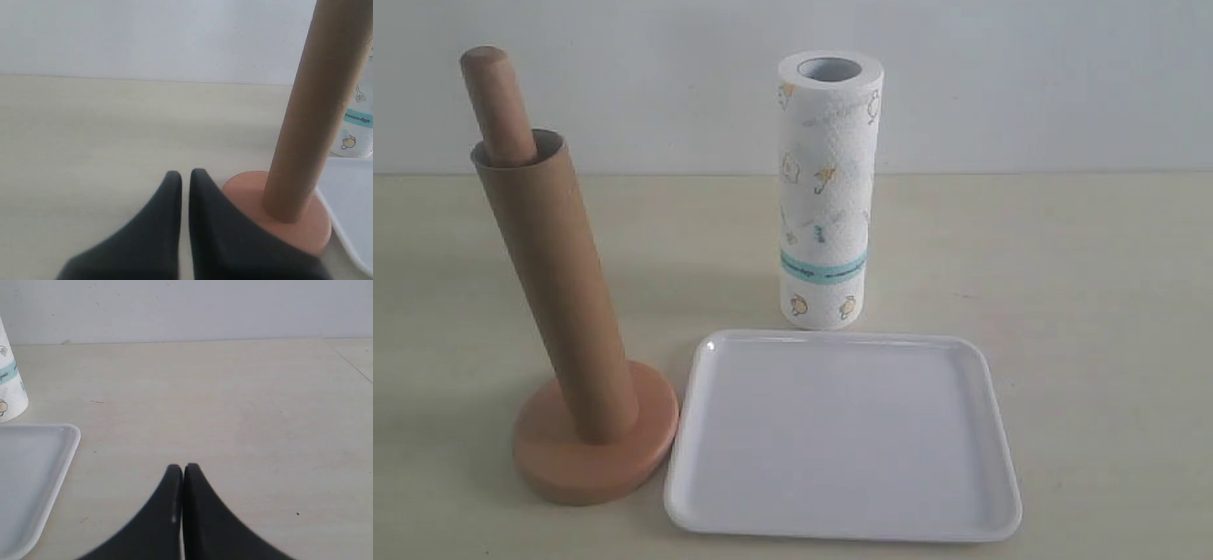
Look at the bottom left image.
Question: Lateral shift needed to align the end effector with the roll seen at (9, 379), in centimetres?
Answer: left by 24.1

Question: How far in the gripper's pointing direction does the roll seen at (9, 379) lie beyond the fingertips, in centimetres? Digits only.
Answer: 29.3

